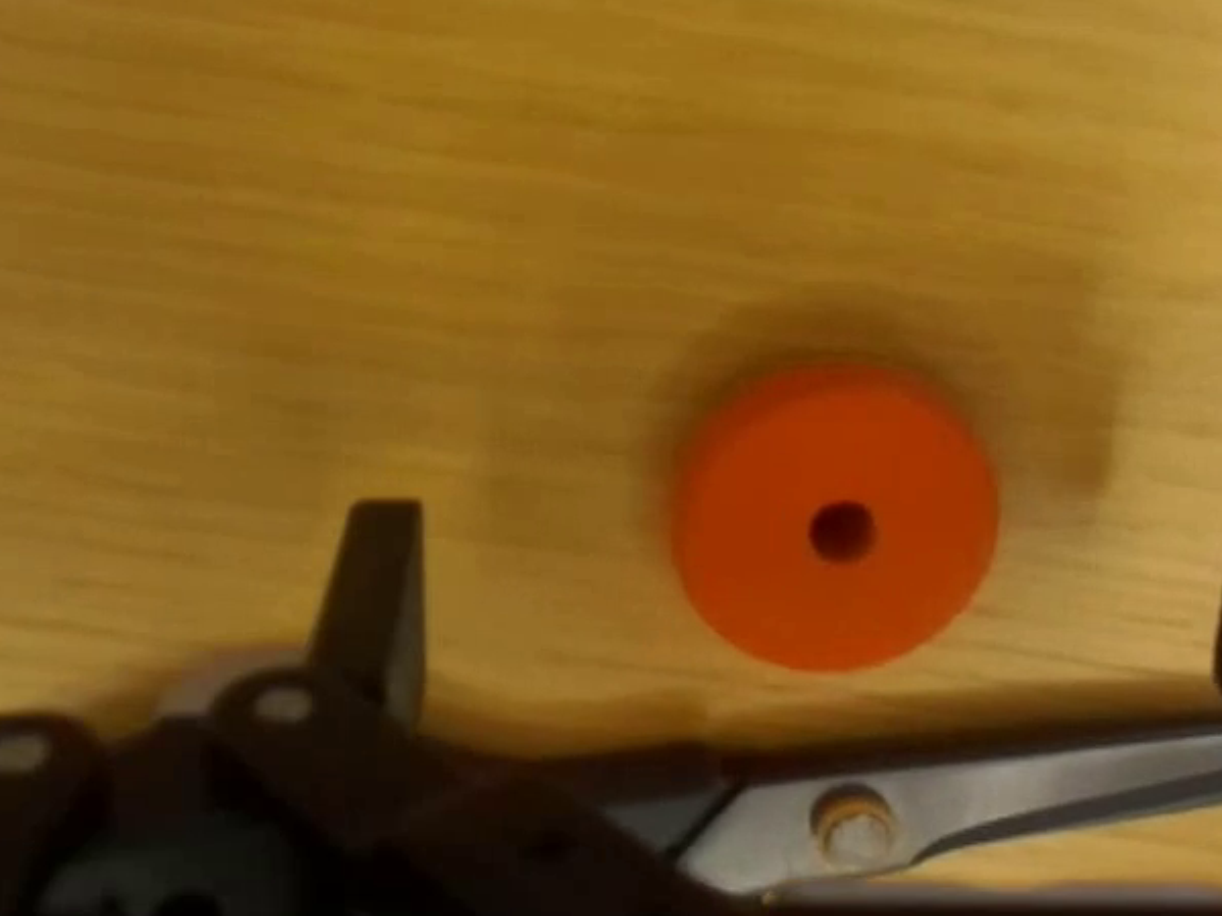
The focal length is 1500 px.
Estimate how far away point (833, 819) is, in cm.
18.1
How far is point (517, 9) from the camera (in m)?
0.15
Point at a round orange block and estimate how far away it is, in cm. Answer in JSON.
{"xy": [835, 511], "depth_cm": 17.1}
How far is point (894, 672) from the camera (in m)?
0.18
